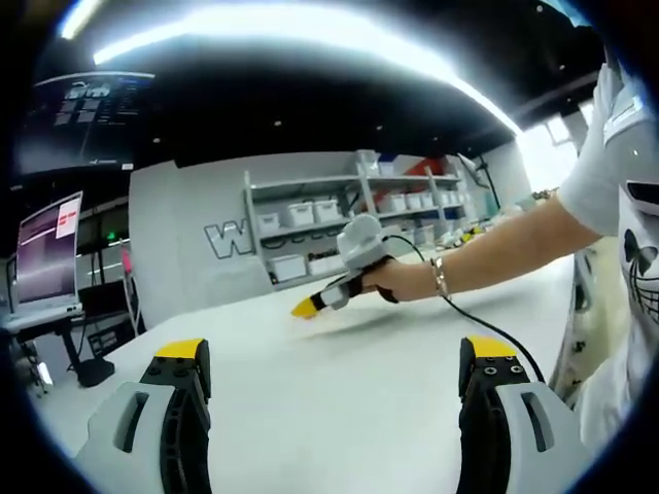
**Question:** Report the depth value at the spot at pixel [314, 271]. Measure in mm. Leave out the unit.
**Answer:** 2510

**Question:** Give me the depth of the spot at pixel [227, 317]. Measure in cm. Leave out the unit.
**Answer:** 66

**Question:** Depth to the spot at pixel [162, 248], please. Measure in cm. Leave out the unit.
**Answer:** 220

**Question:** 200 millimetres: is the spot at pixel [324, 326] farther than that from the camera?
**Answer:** yes

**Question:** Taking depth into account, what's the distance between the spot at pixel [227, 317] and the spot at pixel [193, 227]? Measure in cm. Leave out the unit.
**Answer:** 237

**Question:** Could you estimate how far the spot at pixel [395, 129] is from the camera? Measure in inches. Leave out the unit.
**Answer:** 133

